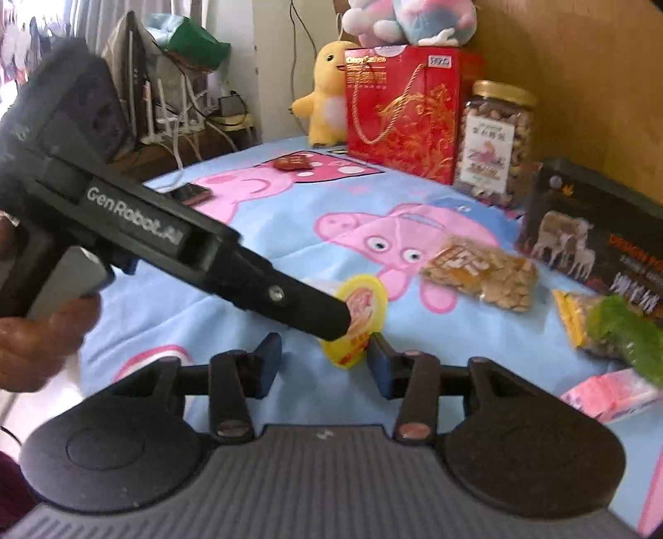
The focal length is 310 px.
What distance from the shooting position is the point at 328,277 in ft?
0.718

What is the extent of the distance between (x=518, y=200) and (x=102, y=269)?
42.5cm

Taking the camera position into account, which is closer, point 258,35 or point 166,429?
point 166,429

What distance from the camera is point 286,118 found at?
0.753 metres

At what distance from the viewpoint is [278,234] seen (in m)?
0.273

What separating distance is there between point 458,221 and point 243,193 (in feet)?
0.829

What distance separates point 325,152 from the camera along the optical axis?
537 millimetres

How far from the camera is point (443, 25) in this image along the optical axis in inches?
11.86

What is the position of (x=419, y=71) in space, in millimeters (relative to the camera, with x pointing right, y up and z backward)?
(130, 266, -343)

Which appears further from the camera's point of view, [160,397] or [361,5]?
[361,5]

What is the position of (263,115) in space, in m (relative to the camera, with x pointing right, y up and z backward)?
(-0.157, 0.390, -0.713)

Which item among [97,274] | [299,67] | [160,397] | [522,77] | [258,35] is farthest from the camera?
[299,67]

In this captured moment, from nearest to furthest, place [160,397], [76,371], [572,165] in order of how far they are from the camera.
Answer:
[160,397] < [76,371] < [572,165]

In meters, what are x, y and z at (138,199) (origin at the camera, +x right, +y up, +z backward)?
(-0.056, 0.020, -0.079)

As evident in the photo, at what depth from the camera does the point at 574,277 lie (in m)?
0.198

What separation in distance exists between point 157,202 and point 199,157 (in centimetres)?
70.0

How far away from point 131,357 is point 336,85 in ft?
1.692

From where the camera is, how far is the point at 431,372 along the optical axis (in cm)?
8.1

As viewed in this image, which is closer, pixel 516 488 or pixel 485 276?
pixel 516 488

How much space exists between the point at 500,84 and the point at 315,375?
36.8 cm

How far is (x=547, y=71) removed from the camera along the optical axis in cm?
29.5

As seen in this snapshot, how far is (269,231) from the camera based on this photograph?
0.911 ft

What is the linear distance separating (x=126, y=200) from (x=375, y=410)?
13.3cm
